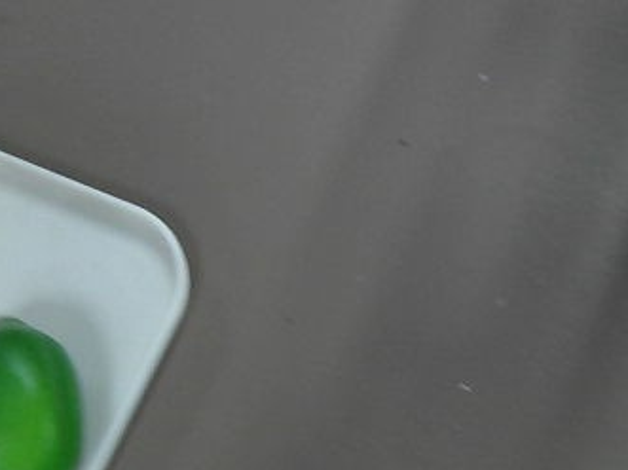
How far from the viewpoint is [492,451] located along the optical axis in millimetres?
323

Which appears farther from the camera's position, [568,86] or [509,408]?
[568,86]

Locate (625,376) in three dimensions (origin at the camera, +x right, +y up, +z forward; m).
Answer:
(0.119, -0.054, 0.323)

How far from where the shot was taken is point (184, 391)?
34.9 cm

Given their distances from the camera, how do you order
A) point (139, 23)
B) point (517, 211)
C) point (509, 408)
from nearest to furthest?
point (509, 408)
point (517, 211)
point (139, 23)

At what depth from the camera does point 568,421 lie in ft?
1.06

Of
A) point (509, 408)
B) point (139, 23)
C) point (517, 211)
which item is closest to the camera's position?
point (509, 408)

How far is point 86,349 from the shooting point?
1.177 feet

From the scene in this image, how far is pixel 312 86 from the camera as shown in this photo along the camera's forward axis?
37.7 centimetres

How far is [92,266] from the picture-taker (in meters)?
0.37

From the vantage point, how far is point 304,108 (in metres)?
0.38

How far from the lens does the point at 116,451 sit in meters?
0.35

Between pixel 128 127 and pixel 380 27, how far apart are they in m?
0.11

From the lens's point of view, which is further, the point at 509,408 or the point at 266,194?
the point at 266,194

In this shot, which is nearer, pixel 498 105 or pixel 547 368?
pixel 547 368

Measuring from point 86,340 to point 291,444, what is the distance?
93mm

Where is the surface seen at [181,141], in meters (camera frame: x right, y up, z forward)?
(-0.054, 0.038, 0.379)

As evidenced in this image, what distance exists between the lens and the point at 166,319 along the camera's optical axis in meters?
0.35

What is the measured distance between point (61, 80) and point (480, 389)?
220mm

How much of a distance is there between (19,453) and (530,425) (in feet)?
0.60

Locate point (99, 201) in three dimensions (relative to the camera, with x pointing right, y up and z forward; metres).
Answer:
(-0.086, 0.013, 0.373)

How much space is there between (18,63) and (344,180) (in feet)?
0.50

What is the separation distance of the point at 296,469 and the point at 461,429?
65 mm
